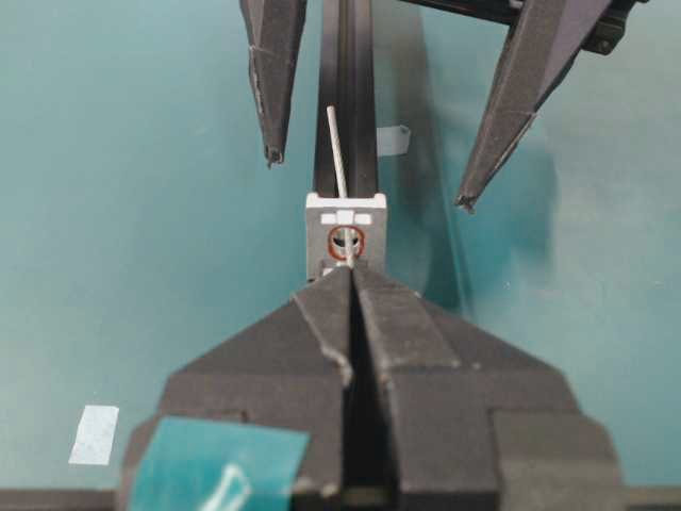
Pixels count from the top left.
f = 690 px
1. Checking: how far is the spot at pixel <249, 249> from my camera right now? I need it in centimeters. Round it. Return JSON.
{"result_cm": 23}
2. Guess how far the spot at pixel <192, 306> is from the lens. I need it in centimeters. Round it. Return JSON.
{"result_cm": 21}
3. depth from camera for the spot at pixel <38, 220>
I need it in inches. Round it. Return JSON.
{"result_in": 9}
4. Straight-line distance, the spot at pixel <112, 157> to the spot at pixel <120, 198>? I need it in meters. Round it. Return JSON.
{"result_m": 0.02}
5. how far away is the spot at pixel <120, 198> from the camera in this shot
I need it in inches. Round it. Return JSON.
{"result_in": 9}
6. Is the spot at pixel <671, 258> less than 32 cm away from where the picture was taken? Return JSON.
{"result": true}
